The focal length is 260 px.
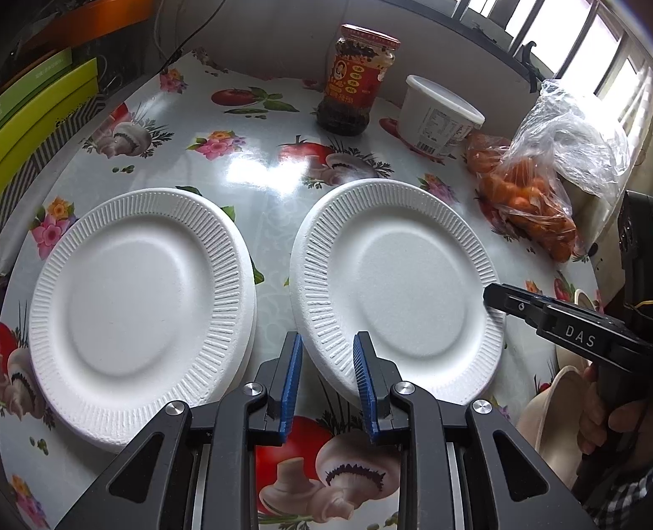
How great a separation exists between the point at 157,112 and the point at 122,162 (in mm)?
94

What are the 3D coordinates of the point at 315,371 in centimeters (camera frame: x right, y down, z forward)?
(-0.6, 6.2, 14.1)

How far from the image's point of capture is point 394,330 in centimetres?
15.4

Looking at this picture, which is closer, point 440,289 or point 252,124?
point 440,289

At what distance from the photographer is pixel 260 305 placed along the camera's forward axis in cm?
15.4

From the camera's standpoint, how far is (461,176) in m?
0.318

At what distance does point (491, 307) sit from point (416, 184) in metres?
0.157

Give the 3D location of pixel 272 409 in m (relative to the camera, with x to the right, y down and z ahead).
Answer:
(-0.017, 0.046, 0.071)

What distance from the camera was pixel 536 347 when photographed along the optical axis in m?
0.192

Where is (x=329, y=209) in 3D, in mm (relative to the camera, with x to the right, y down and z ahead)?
(2, -36, 163)

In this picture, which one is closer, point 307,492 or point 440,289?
point 307,492

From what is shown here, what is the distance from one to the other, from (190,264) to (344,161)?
0.602 ft

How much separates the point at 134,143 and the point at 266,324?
246mm

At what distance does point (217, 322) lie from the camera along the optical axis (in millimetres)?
123

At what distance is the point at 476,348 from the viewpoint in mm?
158

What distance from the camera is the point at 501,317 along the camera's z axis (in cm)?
16.9

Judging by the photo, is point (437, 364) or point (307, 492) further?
point (437, 364)

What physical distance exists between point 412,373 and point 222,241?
0.463ft

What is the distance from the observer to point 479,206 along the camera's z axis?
0.939 ft

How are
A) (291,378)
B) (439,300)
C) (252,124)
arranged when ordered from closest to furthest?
(291,378), (439,300), (252,124)

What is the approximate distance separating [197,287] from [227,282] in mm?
23

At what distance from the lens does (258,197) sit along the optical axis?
19.9 centimetres

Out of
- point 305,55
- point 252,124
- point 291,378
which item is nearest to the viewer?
point 291,378
